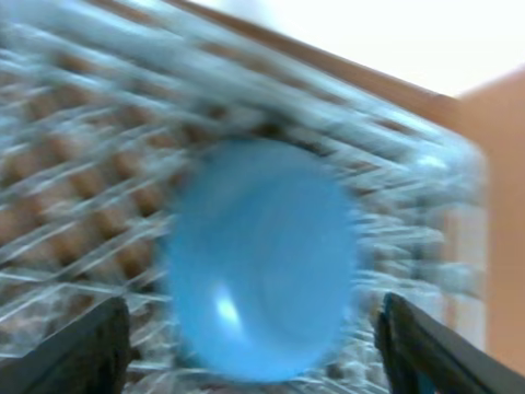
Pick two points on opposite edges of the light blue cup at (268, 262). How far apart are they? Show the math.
Real size ≈ 16.2 cm
Opposite edges: (165, 237), (357, 285)
Apparent size = √((357 - 165)² + (285 - 237)²) = 198 px
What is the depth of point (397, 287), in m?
0.39
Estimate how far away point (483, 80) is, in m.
0.47
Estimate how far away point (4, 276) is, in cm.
26.6
